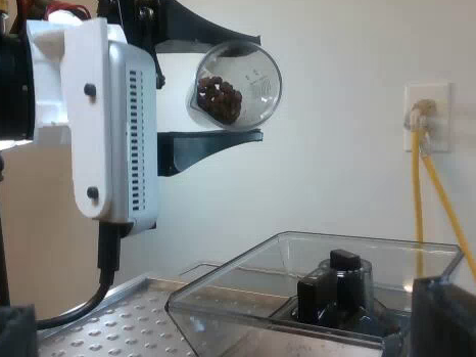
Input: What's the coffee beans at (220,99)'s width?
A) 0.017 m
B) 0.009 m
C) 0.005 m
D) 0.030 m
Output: D) 0.030 m
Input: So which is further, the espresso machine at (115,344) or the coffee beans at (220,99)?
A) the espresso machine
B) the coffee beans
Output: A) the espresso machine
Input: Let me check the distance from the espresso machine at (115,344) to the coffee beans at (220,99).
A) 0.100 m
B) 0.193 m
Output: B) 0.193 m
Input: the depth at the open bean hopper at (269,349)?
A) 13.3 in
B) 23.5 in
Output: A) 13.3 in
